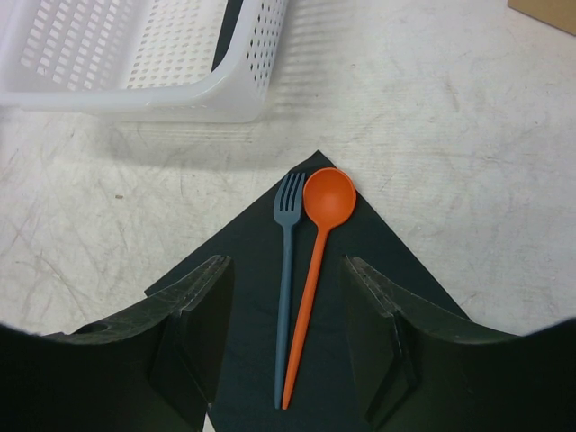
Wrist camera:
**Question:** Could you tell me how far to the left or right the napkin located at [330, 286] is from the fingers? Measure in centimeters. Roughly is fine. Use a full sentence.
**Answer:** The lateral shift required before the jaws line up with the napkin located at [330, 286] is 4 cm right.

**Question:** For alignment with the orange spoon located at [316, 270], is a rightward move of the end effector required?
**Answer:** Yes

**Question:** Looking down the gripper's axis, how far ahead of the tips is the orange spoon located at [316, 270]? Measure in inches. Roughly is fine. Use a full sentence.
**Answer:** The forward offset of the orange spoon located at [316, 270] from the gripper's fingertips along the approach axis is 2 in.

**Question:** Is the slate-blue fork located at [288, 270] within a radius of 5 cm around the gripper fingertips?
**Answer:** No

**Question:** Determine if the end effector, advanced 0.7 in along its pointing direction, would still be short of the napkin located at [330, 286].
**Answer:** Yes

